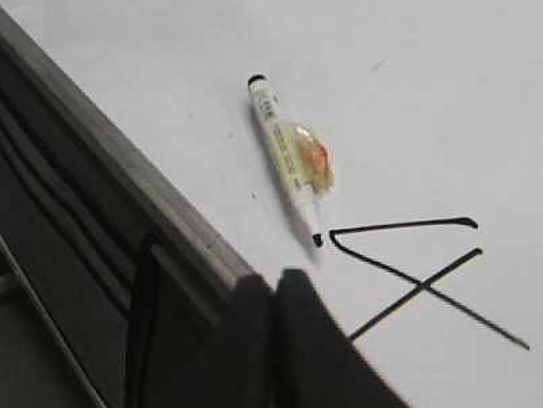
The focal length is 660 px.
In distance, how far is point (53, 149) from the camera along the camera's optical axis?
707mm

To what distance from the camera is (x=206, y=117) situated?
469 mm

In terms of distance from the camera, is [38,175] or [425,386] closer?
[425,386]

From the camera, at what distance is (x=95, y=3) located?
0.57 metres

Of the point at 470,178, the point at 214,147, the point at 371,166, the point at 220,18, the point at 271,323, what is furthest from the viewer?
the point at 220,18

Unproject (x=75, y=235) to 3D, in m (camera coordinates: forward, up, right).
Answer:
(0.721, -0.033, -0.211)

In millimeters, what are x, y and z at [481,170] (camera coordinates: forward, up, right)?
(369, 19, 117)

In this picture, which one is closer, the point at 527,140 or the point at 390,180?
the point at 527,140

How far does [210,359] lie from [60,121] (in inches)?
25.37

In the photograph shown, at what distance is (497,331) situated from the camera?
337 mm

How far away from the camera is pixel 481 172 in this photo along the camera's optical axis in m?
0.37

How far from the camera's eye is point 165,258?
0.59 meters

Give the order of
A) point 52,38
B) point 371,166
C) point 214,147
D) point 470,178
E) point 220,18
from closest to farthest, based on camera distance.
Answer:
point 470,178 < point 371,166 < point 214,147 < point 220,18 < point 52,38

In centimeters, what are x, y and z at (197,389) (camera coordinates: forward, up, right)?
(7.7, -2.1, -0.8)

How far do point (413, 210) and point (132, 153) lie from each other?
214mm

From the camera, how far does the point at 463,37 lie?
40.1cm

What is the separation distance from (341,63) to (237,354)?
0.37m

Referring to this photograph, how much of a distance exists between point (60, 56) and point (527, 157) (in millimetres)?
390

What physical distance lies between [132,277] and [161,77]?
8.66 inches

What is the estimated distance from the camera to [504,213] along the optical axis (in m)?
0.35

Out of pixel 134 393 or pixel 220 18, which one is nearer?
pixel 220 18

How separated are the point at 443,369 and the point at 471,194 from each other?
9.4cm

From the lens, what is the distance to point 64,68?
55.1 cm
